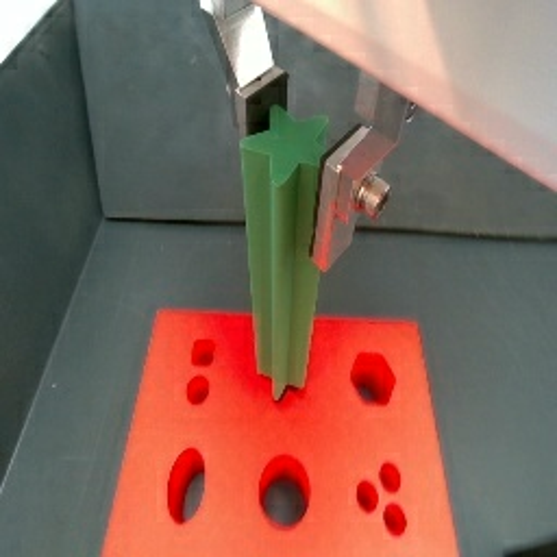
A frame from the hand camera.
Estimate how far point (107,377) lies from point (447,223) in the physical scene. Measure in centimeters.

Approximately 39.1 centimeters.

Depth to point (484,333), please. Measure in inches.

Approximately 13.5 inches.

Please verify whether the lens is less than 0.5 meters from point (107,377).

Yes.

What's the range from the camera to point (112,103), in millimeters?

Approximately 393 millimeters.

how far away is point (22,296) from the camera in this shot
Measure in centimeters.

Approximately 31.3 centimeters.

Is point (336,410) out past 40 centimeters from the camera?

No.

